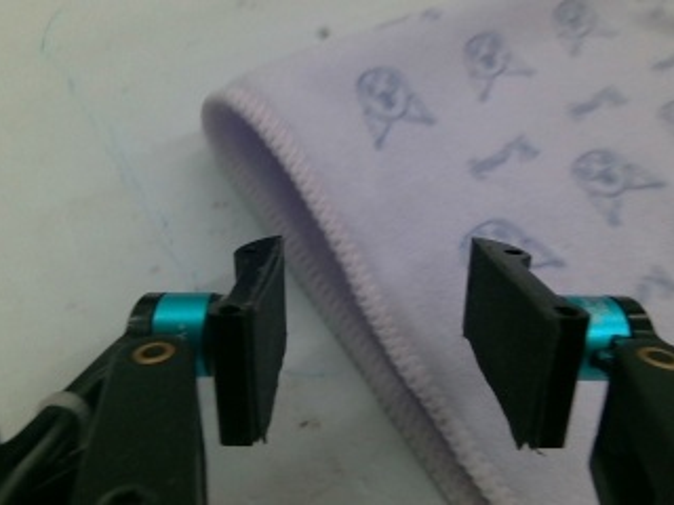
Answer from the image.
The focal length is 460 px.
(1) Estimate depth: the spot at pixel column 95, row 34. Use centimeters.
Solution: 16.3 cm
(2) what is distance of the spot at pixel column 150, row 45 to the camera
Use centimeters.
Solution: 16.3 cm
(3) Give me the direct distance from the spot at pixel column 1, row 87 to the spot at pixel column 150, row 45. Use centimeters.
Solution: 5.0 cm
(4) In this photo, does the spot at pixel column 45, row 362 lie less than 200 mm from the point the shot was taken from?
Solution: yes
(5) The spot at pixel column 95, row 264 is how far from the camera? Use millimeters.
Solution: 120 mm
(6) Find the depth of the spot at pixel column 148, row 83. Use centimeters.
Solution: 15.4 cm
